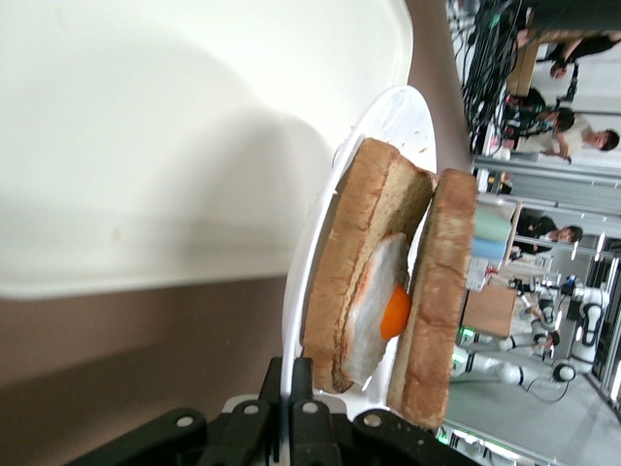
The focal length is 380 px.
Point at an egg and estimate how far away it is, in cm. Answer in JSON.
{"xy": [380, 303], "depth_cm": 19.9}
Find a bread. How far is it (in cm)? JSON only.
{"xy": [423, 363], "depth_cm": 16.7}
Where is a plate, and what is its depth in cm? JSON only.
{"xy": [398, 120], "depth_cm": 21.1}
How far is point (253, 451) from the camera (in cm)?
9.5
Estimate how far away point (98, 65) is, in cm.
13.7
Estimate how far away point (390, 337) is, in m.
0.209
